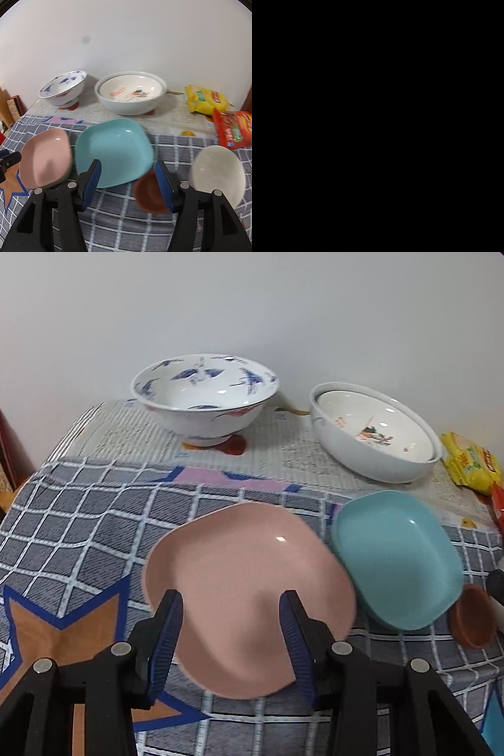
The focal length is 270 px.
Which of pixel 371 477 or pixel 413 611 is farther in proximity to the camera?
pixel 371 477

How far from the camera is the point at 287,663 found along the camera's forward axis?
17.3 centimetres

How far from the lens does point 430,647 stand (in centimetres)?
19.3

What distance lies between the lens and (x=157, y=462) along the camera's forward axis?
31.6 centimetres

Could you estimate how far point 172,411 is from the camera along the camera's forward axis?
25.6cm

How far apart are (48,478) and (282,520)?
287 mm

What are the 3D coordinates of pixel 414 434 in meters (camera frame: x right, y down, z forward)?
(0.252, -0.113, 0.359)

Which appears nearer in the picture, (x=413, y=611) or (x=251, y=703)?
(x=251, y=703)

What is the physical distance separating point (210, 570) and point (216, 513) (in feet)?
0.157

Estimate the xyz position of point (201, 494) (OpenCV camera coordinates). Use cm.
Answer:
(-5.0, -1.0, 26.8)

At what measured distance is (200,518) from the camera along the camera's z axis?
221 mm

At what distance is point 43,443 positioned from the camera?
478 mm

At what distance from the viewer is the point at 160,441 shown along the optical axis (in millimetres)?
343

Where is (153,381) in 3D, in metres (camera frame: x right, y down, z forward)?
(-0.131, -0.173, 0.332)

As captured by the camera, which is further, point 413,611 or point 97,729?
point 413,611

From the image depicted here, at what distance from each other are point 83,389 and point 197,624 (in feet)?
1.518

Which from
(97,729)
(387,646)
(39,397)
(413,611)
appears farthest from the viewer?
(39,397)

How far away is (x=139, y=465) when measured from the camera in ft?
0.988

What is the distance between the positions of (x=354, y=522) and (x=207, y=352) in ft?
1.072

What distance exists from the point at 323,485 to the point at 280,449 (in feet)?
0.255

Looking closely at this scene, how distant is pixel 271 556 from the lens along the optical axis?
0.753ft

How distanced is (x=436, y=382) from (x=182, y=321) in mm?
437

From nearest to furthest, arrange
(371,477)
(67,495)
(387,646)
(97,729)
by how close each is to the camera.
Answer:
(97,729) → (387,646) → (67,495) → (371,477)
